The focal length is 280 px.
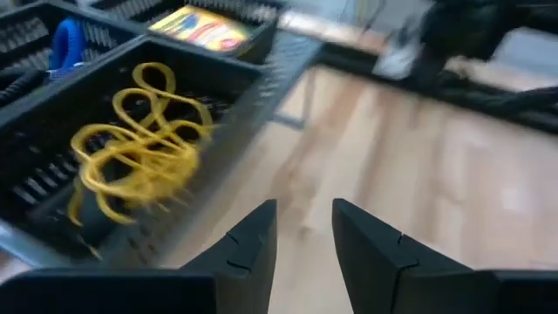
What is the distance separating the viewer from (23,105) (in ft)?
0.527

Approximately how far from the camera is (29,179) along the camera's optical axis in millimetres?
167

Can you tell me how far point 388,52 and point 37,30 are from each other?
1.727ft

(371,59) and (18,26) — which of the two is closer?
(18,26)

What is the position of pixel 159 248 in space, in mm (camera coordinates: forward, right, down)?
(158, -68, 50)

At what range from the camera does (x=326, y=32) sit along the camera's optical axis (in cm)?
61.5

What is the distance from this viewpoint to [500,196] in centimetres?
36.8

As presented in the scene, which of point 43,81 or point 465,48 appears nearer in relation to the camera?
point 43,81

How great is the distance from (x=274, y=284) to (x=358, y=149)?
0.224m

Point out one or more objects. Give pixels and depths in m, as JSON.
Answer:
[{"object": "yellow-and-green crayon box", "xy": [202, 28], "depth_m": 0.271}]

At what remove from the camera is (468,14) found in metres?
0.401

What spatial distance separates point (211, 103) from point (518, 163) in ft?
1.457

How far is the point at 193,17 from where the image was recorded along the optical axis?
0.932ft

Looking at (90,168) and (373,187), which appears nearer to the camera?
(90,168)

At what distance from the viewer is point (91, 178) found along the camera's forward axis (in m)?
0.150

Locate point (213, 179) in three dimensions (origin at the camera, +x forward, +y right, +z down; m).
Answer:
(0.189, -0.046, 0.013)

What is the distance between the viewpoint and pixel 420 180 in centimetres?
37.9

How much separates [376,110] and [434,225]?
0.693 ft
